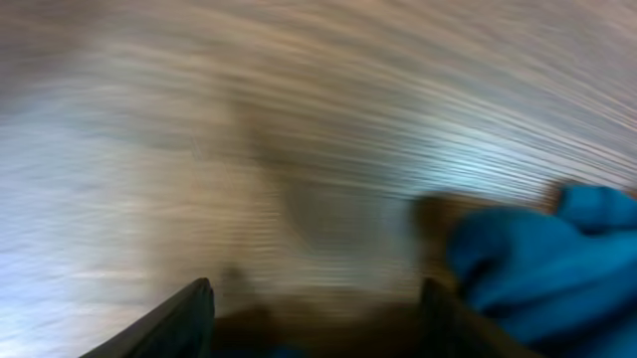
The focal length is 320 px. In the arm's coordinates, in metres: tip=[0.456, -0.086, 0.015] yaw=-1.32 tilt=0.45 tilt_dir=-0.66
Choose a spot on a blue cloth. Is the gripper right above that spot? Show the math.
Blue cloth: pixel (544, 267)
Going straight down, the gripper lands at: (291, 258)
Error right in the image: about 0.109 m
Error up in the image: about -0.011 m
Image right, in the arm's axes = (cos(yaw), sin(yaw)) = (cos(-1.32), sin(-1.32)) = (0.248, -0.969)
Image up, in the arm's axes = (-sin(yaw), cos(yaw)) = (0.969, 0.248)
Move = error right * image right + error up * image up = 0.109 * (0.248, -0.969) + (-0.011) * (0.969, 0.248) = (0.016, -0.108) m
New position = tip + move = (0.456, -0.086) + (0.016, -0.108) = (0.472, -0.194) m
Distance to move = sqrt(0.016^2 + (-0.108)^2) = 0.109 m
Lined up (within 0.02 m)? 0.109 >= 0.02, so no
